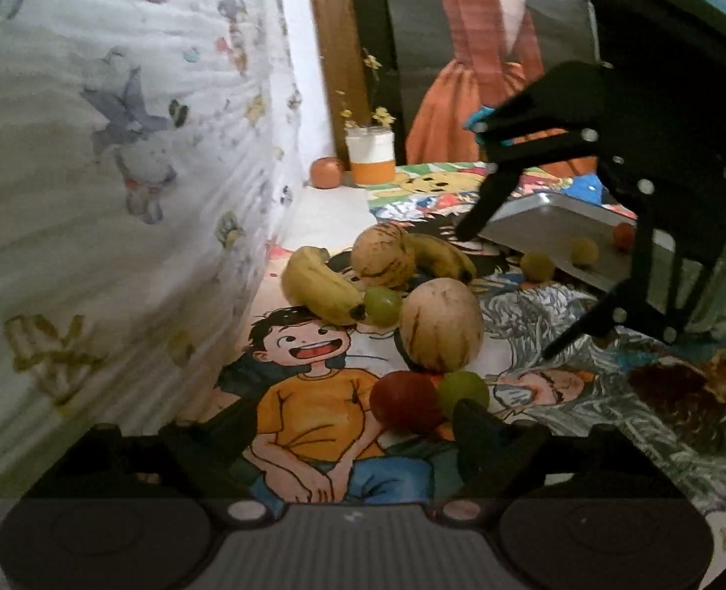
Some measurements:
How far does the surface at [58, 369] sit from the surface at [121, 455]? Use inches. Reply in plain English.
It comes to 1.2 in.

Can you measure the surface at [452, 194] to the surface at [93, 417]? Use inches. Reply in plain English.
19.2 in or so.

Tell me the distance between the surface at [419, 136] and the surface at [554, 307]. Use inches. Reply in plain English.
Best guess: 29.7 in.

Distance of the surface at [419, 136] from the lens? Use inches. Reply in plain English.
Roughly 34.4 in from the viewpoint.

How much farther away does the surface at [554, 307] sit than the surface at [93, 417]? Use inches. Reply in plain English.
Roughly 6.4 in farther from the camera.

